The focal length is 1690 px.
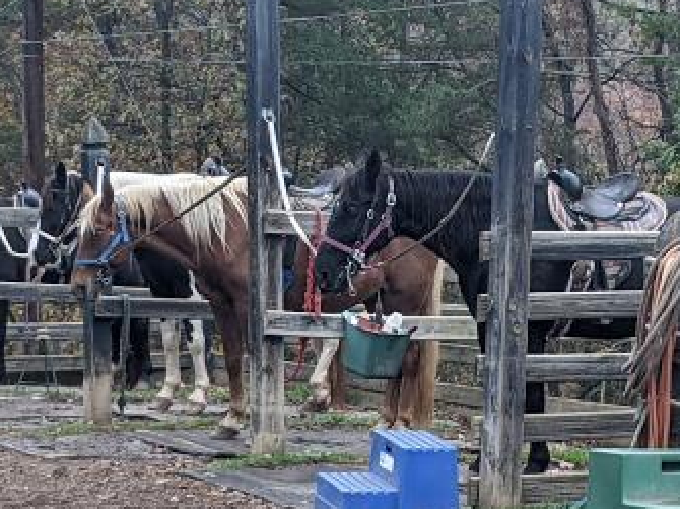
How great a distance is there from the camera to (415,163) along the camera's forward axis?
1214 inches

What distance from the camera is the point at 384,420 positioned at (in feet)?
37.7

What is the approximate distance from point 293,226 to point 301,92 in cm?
2094

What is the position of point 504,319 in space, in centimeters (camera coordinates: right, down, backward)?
(84, 33, -862)

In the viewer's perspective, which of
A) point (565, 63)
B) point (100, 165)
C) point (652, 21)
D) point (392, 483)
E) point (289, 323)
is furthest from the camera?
point (565, 63)

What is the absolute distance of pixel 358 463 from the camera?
10.9m

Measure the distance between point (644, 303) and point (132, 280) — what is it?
750 cm

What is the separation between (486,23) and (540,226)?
2245 centimetres

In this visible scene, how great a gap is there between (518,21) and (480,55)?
23.5m

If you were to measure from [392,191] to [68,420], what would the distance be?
4487 millimetres

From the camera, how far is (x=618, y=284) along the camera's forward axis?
990 centimetres

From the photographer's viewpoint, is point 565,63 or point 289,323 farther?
point 565,63

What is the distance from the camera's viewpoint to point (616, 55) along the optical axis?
3442 centimetres

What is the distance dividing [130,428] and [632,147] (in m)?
20.3

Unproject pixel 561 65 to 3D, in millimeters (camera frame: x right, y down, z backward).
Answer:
(4319, -3685, -33187)

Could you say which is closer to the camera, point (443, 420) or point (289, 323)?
point (289, 323)

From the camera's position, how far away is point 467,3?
102ft

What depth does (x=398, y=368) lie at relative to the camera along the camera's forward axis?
31.3 ft

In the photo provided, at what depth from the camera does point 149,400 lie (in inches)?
594

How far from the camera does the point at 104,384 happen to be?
12.8 m

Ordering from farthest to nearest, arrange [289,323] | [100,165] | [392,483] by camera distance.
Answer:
[100,165] > [289,323] > [392,483]

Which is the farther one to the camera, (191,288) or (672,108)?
(672,108)

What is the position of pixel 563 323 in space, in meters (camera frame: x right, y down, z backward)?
(1.31, 0.41, -9.96)
